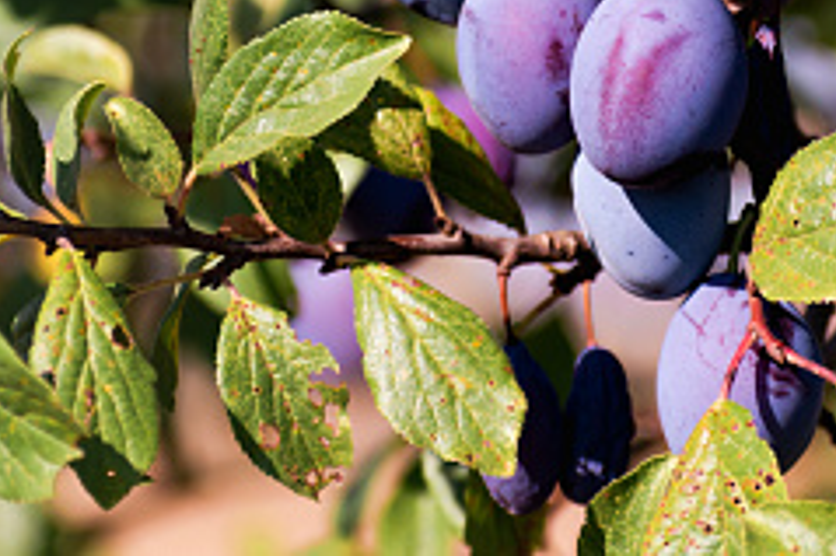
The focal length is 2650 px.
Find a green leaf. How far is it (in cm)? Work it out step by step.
Position in the image: (99, 379)
Edge pixels: (64, 253), (127, 491)
Size in the image = √((127 − 64)² + (491 − 253)²) = 246 px
Physical size ≈ 4.3 cm
Distance = focal length × physical size / size in the image = 2650 × 4.3 / 246 = 46.3 cm
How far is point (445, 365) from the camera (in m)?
0.473
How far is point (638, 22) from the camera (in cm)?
46.2
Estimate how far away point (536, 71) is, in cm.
49.4
